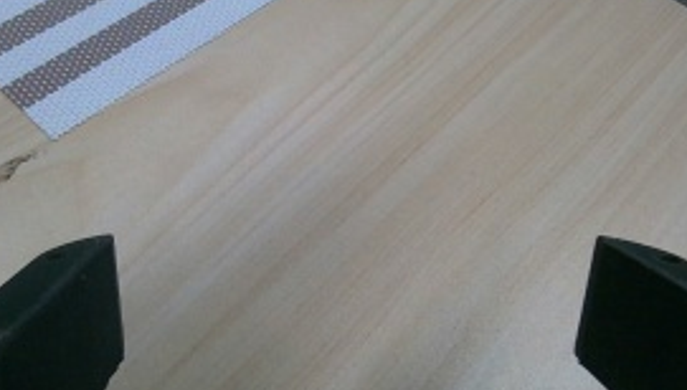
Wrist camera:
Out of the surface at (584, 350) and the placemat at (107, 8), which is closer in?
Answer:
the surface at (584, 350)
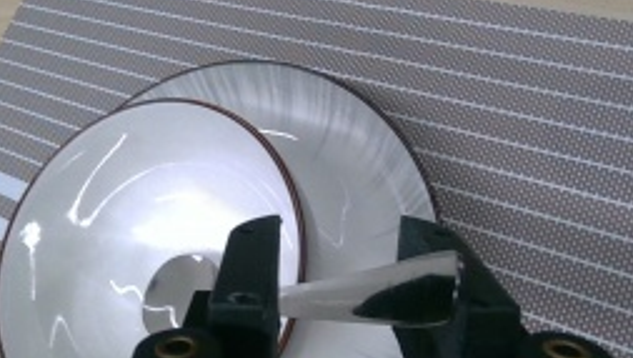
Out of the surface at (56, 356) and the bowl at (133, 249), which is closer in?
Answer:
the surface at (56, 356)
